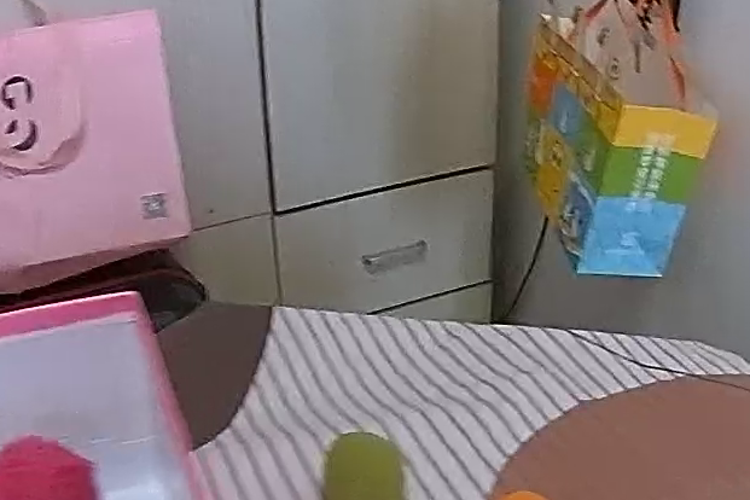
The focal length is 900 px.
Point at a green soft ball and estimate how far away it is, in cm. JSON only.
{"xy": [364, 486], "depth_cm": 40.7}
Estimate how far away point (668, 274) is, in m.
1.009
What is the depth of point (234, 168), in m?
1.083
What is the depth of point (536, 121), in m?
1.019
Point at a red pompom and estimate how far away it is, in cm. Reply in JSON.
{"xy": [30, 492], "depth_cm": 32.5}
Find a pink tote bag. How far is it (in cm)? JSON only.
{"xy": [30, 172], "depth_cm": 82.9}
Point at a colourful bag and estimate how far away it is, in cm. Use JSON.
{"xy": [616, 172], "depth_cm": 85.1}
